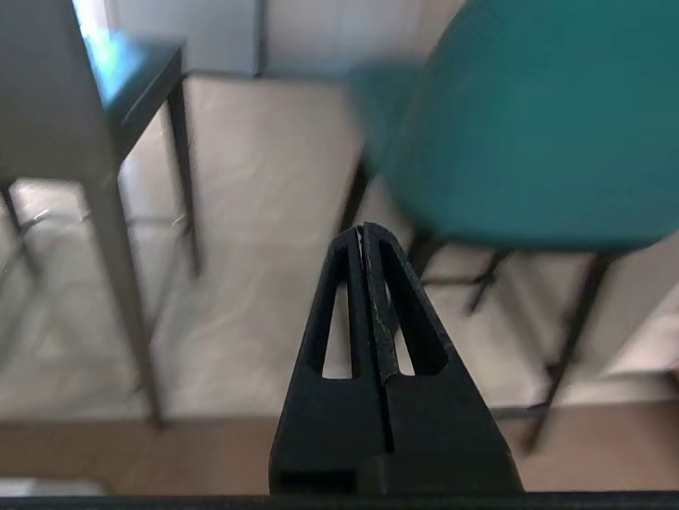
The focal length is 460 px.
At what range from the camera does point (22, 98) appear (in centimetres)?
44.4

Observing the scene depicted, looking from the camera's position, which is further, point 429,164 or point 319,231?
point 319,231

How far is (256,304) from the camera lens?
112.8 cm

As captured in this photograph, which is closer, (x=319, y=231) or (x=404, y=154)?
(x=404, y=154)

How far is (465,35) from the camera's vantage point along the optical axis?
359 millimetres

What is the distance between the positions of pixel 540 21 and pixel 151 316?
3.253ft

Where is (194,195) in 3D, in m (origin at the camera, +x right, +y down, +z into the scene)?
(-0.327, -0.133, 1.006)

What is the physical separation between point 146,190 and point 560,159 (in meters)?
1.301

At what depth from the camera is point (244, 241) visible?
4.276ft

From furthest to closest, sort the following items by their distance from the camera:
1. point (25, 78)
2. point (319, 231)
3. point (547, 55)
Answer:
1. point (319, 231)
2. point (25, 78)
3. point (547, 55)

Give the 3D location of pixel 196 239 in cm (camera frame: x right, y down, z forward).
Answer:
(-34.8, -3.9, 108.6)

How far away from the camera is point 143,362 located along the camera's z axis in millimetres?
719

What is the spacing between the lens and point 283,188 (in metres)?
1.532

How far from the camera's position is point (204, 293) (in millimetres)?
1133

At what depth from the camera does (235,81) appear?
216.3 centimetres

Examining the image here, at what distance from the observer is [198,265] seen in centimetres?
114.6

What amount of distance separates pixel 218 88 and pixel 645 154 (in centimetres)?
198.5

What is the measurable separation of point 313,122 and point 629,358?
1429mm

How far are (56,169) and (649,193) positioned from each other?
636 millimetres

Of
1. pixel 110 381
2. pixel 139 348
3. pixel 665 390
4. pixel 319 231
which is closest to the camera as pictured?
pixel 139 348

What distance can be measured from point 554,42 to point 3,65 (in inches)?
19.31

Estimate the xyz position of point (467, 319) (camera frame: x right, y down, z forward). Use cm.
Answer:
(33.4, 16.7, 119.2)

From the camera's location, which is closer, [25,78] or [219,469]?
[25,78]
